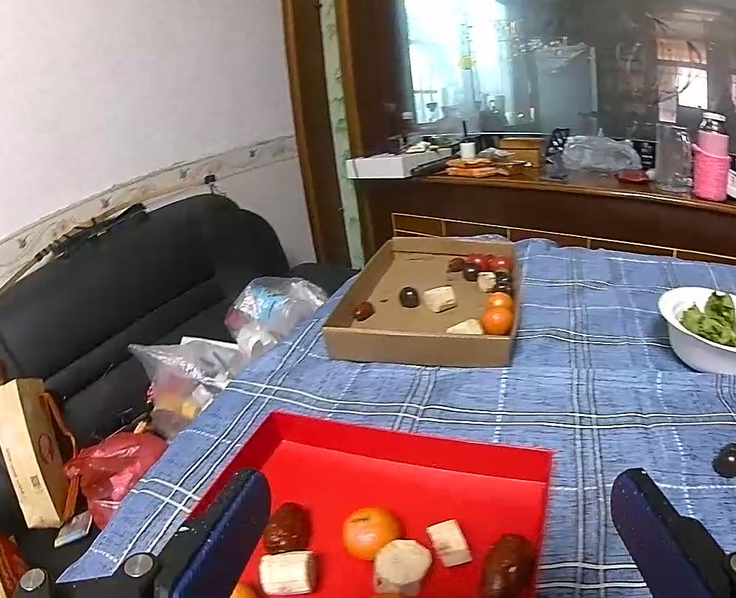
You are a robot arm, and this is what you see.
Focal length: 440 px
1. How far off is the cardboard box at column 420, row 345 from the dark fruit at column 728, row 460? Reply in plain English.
Straight-line distance, the dark fruit at column 728, row 460 to the cardboard box at column 420, row 345: 31.0 cm.
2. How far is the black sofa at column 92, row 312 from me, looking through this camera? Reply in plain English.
The z-distance from the camera to the black sofa at column 92, row 312 is 95.5 cm.
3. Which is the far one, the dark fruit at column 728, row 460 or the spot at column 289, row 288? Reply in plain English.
From the camera's viewpoint, the farther of the dark fruit at column 728, row 460 and the spot at column 289, row 288 is the spot at column 289, row 288.
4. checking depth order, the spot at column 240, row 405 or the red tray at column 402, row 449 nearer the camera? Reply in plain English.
In the comparison between the spot at column 240, row 405 and the red tray at column 402, row 449, the closer to the camera is the red tray at column 402, row 449.
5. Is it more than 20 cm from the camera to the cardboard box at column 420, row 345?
Yes
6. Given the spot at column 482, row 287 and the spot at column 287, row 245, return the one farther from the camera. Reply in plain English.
Between the spot at column 482, row 287 and the spot at column 287, row 245, the greater distance from the camera belongs to the spot at column 287, row 245.
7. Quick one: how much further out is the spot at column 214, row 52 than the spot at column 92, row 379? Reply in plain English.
The range offset of the spot at column 214, row 52 beyond the spot at column 92, row 379 is 40.9 cm.
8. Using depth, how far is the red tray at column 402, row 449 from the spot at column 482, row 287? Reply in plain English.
The straight-line distance between the red tray at column 402, row 449 and the spot at column 482, row 287 is 31.9 cm.
